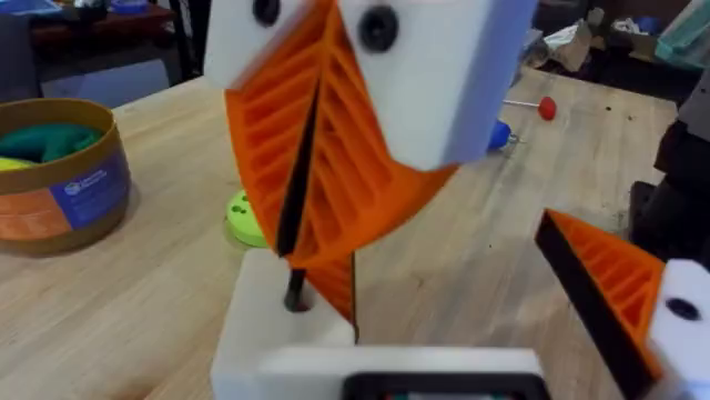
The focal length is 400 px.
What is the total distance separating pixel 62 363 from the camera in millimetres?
293

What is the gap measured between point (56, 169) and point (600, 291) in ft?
1.233

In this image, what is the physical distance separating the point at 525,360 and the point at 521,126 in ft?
2.088

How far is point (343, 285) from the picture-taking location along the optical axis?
15.1 cm

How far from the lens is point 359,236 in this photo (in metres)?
0.126

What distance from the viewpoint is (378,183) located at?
11.7 cm

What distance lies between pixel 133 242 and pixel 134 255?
17 millimetres

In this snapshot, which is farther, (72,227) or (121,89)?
(121,89)

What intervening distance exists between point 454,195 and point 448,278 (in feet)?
0.460

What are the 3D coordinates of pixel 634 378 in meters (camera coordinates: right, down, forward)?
(0.114, 0.070, 0.164)

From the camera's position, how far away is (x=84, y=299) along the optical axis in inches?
13.27

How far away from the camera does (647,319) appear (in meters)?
0.168

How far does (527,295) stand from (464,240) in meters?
0.083

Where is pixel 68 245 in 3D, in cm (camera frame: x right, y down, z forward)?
(-26.0, 3.7, 36.9)

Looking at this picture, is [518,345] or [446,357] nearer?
[446,357]

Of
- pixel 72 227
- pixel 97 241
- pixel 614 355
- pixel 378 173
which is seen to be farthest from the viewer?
pixel 97 241

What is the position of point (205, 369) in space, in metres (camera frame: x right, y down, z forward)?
(-0.107, 0.121, 0.296)

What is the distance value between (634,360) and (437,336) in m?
0.179

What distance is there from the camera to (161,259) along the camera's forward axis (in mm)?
377

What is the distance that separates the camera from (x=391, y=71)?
0.328ft

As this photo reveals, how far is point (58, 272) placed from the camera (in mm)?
358

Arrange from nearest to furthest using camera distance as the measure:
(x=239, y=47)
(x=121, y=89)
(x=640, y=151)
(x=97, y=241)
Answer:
(x=239, y=47)
(x=97, y=241)
(x=640, y=151)
(x=121, y=89)

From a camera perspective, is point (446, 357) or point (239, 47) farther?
point (239, 47)
